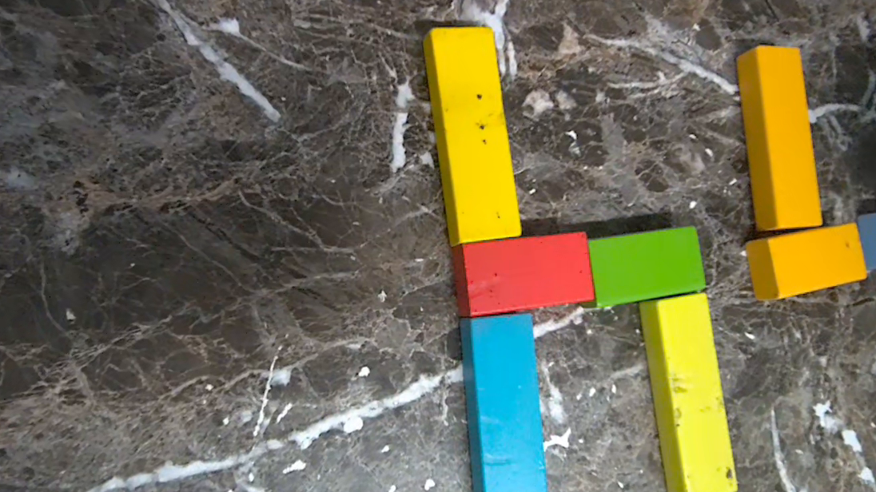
Q1. Judging by the image, how wide do you think the yellow bar at x=461, y=48 is?
A1. 0.032m

Q2. Please tell me how long the yellow bar at x=461, y=48 is.
A2. 0.089m

Q3. Quick one: depth of the yellow bar at x=461, y=48?
A3. 0.238m

